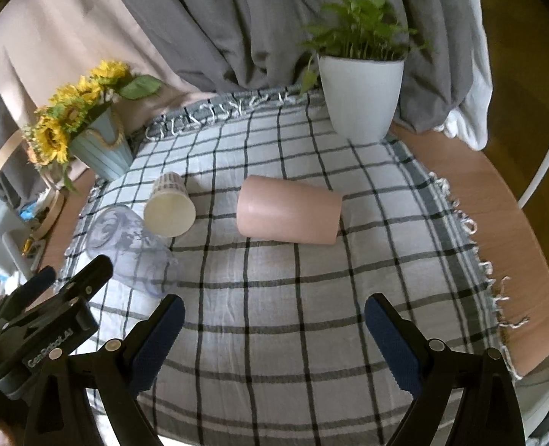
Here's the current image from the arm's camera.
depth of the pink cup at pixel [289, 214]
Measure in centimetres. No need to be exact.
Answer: 24
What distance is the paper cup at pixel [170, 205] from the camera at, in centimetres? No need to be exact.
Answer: 29
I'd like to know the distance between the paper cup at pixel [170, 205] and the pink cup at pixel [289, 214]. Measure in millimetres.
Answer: 161
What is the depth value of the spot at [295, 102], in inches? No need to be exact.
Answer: 19
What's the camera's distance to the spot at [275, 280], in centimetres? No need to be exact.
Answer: 25
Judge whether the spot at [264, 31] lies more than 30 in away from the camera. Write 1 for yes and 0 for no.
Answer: 0
